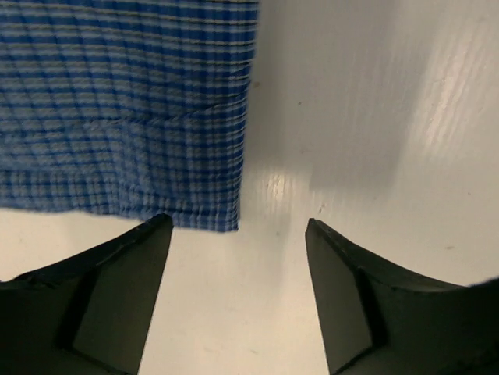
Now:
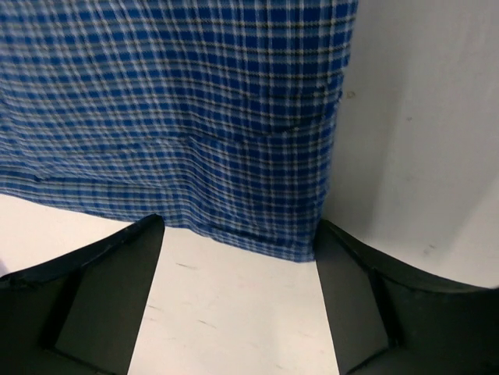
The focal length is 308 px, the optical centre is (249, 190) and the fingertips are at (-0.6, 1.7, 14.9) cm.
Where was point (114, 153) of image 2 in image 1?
[37, 139]
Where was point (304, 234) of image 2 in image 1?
[226, 203]
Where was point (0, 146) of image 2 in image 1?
out of view
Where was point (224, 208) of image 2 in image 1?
[152, 186]
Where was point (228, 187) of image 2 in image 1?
[156, 165]
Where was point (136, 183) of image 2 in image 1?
[58, 170]
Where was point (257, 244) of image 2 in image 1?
[185, 218]
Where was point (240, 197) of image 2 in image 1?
[168, 173]
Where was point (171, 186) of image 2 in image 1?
[96, 171]
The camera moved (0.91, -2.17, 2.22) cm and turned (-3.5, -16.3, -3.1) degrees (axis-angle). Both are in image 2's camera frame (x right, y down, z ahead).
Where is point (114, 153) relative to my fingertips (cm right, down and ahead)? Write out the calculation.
Same point in image 1: (37, 139)
Lens distortion: small
With the camera's turn undone = (37, 139) rotated by (3.5, 16.3, 3.1) degrees = (149, 120)
Shift in x = 149 - 114 = 35 px
Pixels from centre = 149 - 249 = -100 px
Depth = (focal length * move right - pixels from centre * move ahead) / shift = (308 * 0.91 - (-100) * 2.22) / 35 = (280.28 - (-222)) / 35 = 502.28 / 35 = 14.4 cm
Right of the camera = (x - centre x) * depth / focal length = (114 - 249) * 14.4 / 308 = -6.3 cm
Down from the camera = (y - centre y) * depth / focal length = (153 - 190) * 14.4 / 308 = -1.7 cm
From the fingertips = (right, down, depth) - fingertips = (-6.3, -1.7, 14.4) - (-0.6, 1.7, 14.9) = (-5.7, -3.4, -0.5) cm
Between the fingers? no
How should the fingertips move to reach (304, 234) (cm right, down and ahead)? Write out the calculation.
Same point in image 1: (226, 203)
Lens distortion: small
With the camera's turn undone = (226, 203) rotated by (3.5, 16.3, 3.1) degrees = (314, 185)
Shift in y = 185 - 234 = -49 px
Pixels from centre = 185 - 190 = -5 px
Depth = (focal length * move down - pixels from centre * move ahead) / shift = (308 * (-2.17) - (-5) * 2.22) / (-49) = (-668.36 - (-11.1)) / (-49) = -657.26 / (-49) = 13.4 cm
Right of the camera = (x - centre x) * depth / focal length = (304 - 249) * 13.4 / 308 = 2.4 cm
Down from the camera = (y - centre y) * depth / focal length = (234 - 190) * 13.4 / 308 = 1.9 cm
From the fingertips = (right, down, depth) - fingertips = (2.4, 1.9, 13.4) - (-0.6, 1.7, 14.9) = (3.0, 0.2, -1.5) cm
Between the fingers? maybe
